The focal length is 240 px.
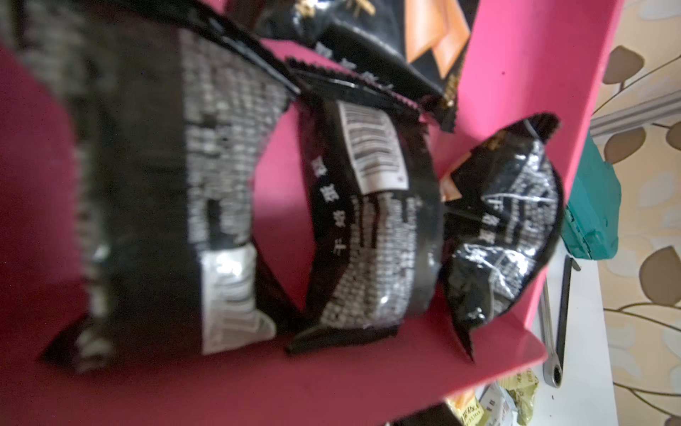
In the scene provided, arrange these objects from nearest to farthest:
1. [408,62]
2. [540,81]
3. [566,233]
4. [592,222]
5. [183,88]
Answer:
1. [183,88]
2. [408,62]
3. [540,81]
4. [592,222]
5. [566,233]

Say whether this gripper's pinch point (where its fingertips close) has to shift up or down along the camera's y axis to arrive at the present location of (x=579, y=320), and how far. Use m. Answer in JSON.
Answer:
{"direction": "down", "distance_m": 0.129}

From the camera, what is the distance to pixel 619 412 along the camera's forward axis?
496 mm

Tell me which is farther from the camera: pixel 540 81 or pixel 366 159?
pixel 540 81

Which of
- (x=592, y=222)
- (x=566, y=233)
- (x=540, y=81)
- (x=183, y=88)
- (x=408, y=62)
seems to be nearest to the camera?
(x=183, y=88)

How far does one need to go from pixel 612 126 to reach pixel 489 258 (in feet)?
2.57

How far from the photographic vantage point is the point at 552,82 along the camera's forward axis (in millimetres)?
101

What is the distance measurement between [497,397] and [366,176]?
1.048ft

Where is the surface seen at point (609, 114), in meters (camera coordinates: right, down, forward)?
(0.622, -0.211, 0.545)

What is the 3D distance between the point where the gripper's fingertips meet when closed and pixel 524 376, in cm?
28.2

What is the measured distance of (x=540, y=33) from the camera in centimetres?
10.5

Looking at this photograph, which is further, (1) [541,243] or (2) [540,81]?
(2) [540,81]

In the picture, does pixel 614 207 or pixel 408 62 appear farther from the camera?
pixel 614 207

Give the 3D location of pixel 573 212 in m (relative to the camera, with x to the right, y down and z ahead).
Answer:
(0.376, 0.001, 0.381)

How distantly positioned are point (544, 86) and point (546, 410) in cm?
42.9

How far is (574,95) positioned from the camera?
96 mm

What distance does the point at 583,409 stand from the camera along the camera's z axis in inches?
15.04

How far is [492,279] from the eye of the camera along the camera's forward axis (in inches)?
3.15

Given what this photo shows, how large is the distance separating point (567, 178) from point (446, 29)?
0.08 metres

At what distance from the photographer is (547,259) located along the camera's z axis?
0.272 feet

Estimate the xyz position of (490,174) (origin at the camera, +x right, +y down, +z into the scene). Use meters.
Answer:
(0.050, -0.012, 0.079)

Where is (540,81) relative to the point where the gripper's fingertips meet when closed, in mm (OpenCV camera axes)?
(88, -104, 9)

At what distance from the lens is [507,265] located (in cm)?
8.0

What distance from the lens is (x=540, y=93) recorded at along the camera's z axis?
104 millimetres

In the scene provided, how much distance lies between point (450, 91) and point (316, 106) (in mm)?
45

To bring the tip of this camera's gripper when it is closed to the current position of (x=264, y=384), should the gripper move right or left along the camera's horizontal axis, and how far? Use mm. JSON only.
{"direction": "left", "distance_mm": 18}

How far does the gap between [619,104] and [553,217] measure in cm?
72.5
